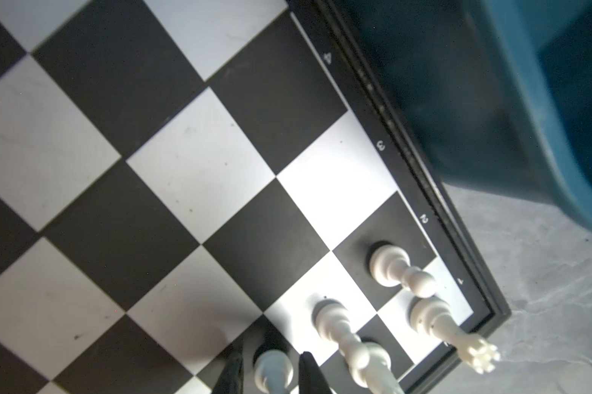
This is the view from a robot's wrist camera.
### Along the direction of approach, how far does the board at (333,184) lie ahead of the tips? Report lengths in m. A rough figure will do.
0.03 metres

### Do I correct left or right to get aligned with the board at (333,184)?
Right

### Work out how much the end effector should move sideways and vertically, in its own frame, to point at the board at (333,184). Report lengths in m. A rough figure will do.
0.02 metres right; 0.06 metres up

